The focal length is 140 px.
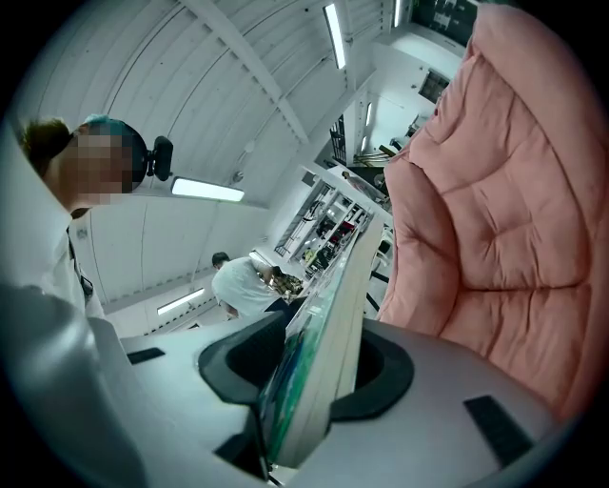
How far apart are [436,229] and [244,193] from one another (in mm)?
2427

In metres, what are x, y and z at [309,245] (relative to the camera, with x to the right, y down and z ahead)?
(0.066, 0.078, 3.120)

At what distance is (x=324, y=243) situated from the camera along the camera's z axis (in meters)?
2.74

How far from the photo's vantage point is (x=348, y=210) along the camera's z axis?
2.60 metres

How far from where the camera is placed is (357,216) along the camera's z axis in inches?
101.32

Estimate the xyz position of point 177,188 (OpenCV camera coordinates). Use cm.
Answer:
(-138.0, -57.3, 117.8)

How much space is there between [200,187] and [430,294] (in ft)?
6.94

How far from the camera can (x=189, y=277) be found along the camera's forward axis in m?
2.56

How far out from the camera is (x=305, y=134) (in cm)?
263.7

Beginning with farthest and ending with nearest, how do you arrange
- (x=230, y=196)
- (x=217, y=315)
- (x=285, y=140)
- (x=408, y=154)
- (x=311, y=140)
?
(x=217, y=315), (x=311, y=140), (x=285, y=140), (x=230, y=196), (x=408, y=154)

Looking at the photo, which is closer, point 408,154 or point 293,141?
point 408,154

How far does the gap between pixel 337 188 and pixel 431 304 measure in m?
2.89

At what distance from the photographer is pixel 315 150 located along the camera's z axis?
302.3 cm

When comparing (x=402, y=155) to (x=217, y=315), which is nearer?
(x=402, y=155)

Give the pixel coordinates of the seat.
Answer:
[504,219]

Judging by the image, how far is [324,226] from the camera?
3016mm

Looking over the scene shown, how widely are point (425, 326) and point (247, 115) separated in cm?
264.3

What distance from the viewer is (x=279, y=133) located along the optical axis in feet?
7.47
